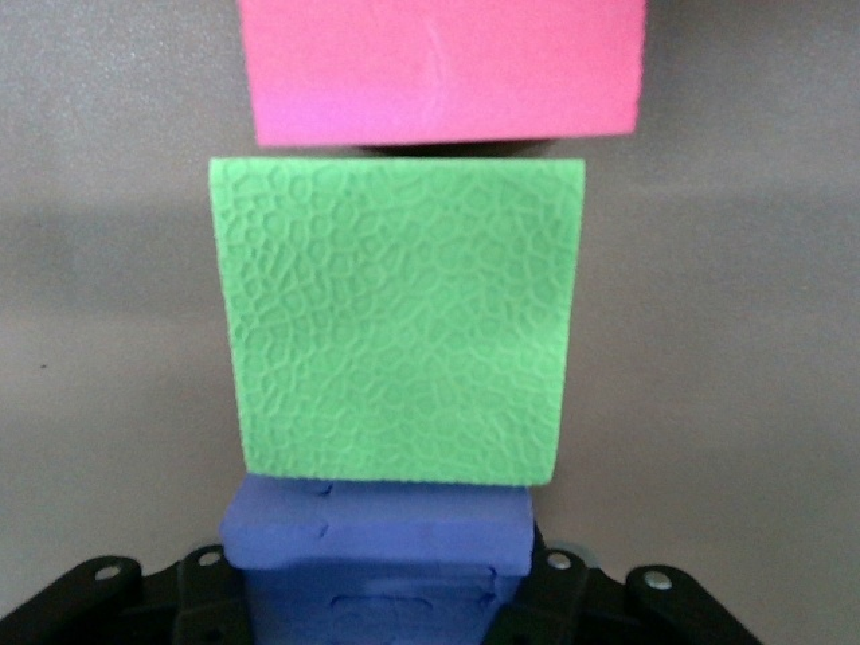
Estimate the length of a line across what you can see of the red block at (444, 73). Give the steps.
True span ~ 6.9 cm
Edge pixels: (247, 73), (641, 73)
Apparent span = 641 - 247 = 394 px
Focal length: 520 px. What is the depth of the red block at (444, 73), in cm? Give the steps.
Distance from the camera = focal length * true span / apparent span = 520 * 6.9 / 394 = 9.1 cm
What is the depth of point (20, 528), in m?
0.18
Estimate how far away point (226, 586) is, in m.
0.10
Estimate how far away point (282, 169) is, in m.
0.08
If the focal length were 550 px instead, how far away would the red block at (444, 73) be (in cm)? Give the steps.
Distance from the camera = focal length * true span / apparent span = 550 * 6.9 / 394 = 9.6 cm
